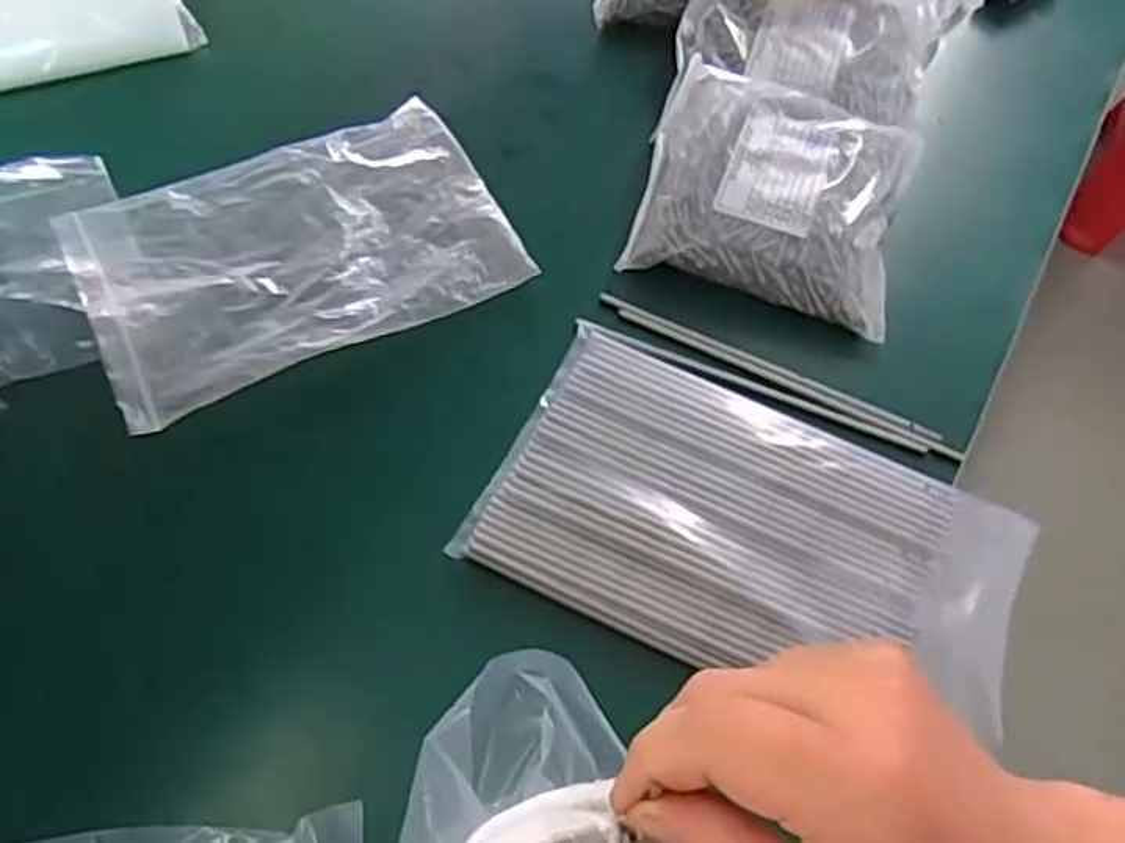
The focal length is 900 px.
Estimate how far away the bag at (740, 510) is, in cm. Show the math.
Edges: (477, 499), (1003, 729)
Actual span ≈ 36.1 cm
Apparent span = √((1003 − 477)² + (729 − 499)²) = 574 px
Distance = focal length × actual span ÷ apparent span = 900 × 36.1 ÷ 574 = 56.6 cm
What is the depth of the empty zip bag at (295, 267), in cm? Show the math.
Edges: (94, 335), (492, 193)
Actual span ≈ 30.9 cm
Apparent span = √((492 − 94)² + (335 − 193)²) = 423 px
Distance = focal length × actual span ÷ apparent span = 900 × 30.9 ÷ 423 = 65.7 cm
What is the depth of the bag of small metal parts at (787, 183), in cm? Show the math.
Edges: (615, 263), (884, 341)
Actual span ≈ 20.9 cm
Apparent span = √((884 − 615)² + (341 − 263)²) = 280 px
Distance = focal length × actual span ÷ apparent span = 900 × 20.9 ÷ 280 = 67.2 cm
